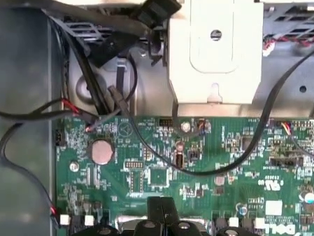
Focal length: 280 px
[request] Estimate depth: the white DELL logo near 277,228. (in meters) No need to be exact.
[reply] Depth: 0.23 meters.
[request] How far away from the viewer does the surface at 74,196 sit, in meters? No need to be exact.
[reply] 0.24 meters or so.
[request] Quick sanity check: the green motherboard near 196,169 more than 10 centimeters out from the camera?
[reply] yes
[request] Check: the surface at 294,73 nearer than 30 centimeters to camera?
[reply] yes
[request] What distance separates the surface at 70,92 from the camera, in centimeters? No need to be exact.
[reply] That's 25 centimeters.
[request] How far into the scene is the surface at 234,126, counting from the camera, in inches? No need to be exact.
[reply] Close to 9 inches.
